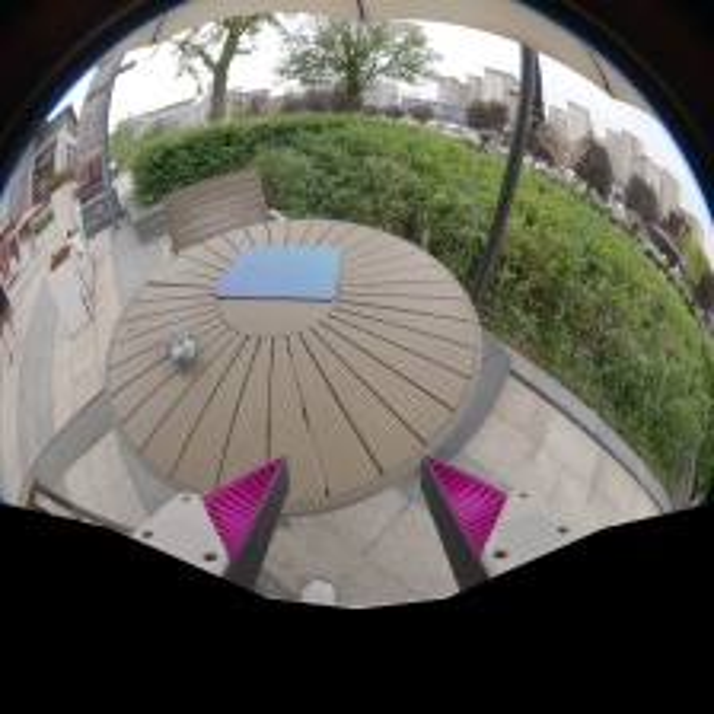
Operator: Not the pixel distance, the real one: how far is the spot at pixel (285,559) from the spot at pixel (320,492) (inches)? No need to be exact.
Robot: 33 in
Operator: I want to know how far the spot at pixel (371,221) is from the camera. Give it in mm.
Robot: 2039 mm
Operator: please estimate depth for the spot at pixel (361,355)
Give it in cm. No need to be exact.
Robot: 45 cm
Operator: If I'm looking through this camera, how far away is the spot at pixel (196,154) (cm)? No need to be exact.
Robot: 222 cm
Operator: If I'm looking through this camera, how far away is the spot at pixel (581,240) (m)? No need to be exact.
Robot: 1.11 m
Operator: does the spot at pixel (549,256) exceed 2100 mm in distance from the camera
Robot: No
